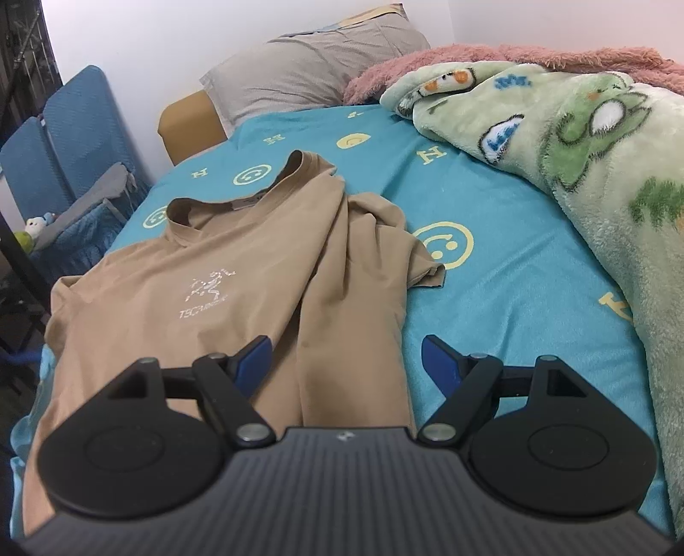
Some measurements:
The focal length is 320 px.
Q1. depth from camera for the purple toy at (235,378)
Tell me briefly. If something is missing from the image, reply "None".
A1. None

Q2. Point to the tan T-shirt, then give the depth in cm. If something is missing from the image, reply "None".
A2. (240,265), 29.3 cm

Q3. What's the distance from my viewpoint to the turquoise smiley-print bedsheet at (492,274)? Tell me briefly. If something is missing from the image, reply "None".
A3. 25.9 cm from the camera.

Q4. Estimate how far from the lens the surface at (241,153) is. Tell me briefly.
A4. I'd estimate 64.7 cm.

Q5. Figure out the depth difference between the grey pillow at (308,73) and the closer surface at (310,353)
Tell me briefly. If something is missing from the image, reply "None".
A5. The grey pillow at (308,73) sits 54.1 cm further back.

